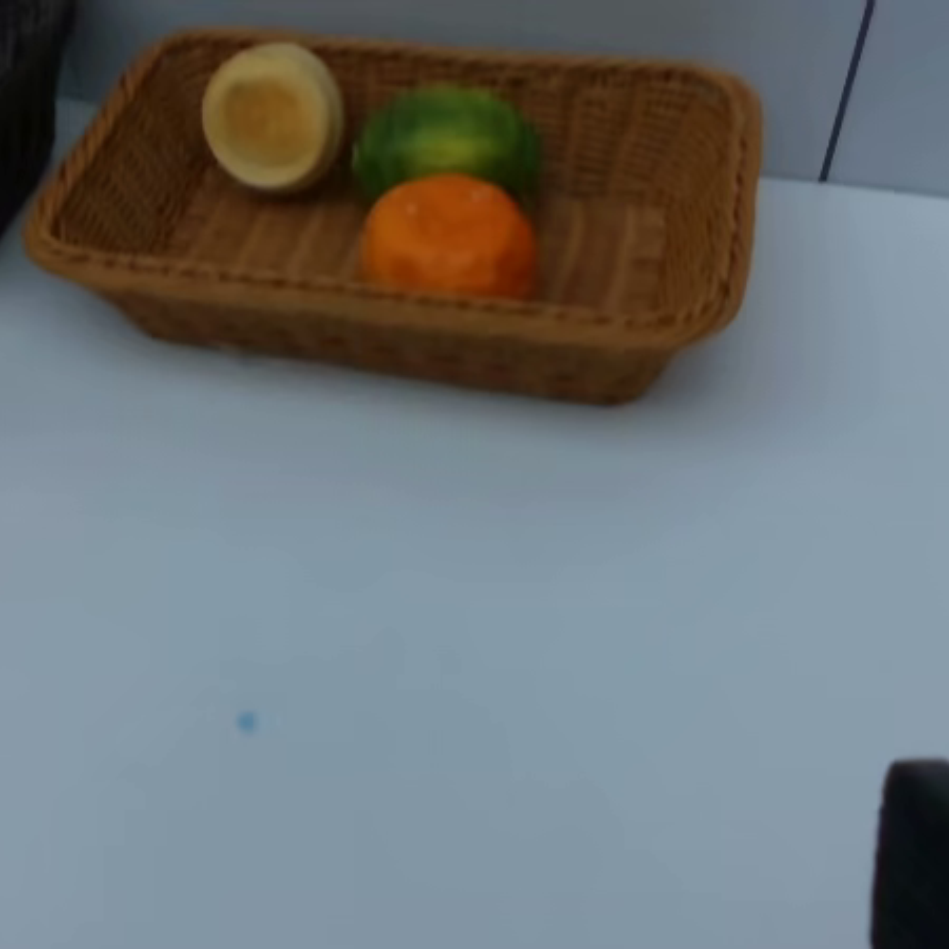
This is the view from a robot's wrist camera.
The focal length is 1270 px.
### how much do we shift the wrist sideways to center the fingers on the orange at (441, 233)
Reply in plain English.
Lining my fingers up with the orange at (441, 233) takes a sideways move of 3.4 cm right.

### I'd like the distance from the camera to the orange at (441, 233). Reply in plain English.
The range from the camera to the orange at (441, 233) is 51.8 cm.

